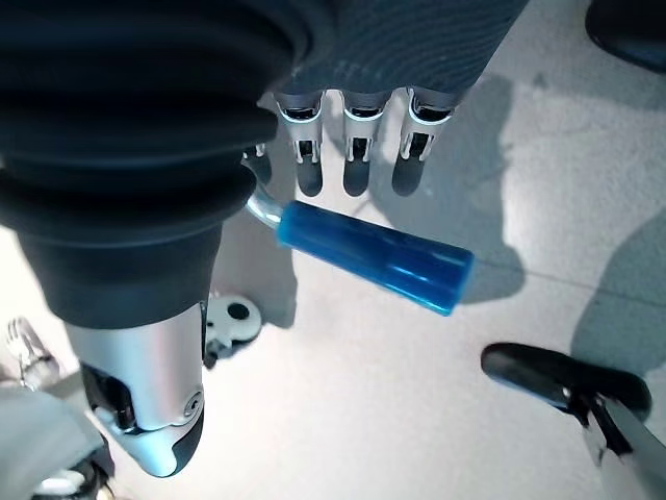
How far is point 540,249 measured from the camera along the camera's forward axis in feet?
1.651

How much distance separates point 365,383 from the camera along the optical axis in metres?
0.675

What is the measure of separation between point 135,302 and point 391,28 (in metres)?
0.104

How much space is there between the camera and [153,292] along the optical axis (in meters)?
0.102

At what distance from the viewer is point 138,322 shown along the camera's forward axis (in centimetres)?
11.5

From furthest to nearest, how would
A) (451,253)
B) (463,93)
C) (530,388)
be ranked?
1. (530,388)
2. (451,253)
3. (463,93)

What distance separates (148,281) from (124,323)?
0.093 feet

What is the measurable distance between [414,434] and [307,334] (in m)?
0.294

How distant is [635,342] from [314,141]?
61.2 cm

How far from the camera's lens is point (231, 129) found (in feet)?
0.198

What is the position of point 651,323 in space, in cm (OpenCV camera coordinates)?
(49.3, 8.5, 47.9)

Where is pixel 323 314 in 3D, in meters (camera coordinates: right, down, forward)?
(0.012, 0.096, 0.652)

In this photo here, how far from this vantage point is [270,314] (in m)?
0.697

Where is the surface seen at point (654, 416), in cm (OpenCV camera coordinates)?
(52.9, 23.6, 50.6)

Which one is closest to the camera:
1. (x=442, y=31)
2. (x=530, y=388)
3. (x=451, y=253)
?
(x=442, y=31)

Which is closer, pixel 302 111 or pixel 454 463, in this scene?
pixel 302 111

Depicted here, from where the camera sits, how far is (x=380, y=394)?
66.9 cm

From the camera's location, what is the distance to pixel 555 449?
56.5 centimetres

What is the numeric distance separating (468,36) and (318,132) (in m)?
0.088

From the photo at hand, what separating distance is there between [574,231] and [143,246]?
583mm

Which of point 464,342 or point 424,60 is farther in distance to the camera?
point 464,342

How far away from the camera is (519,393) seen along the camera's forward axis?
0.557 m

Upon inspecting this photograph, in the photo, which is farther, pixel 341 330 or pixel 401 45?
pixel 341 330
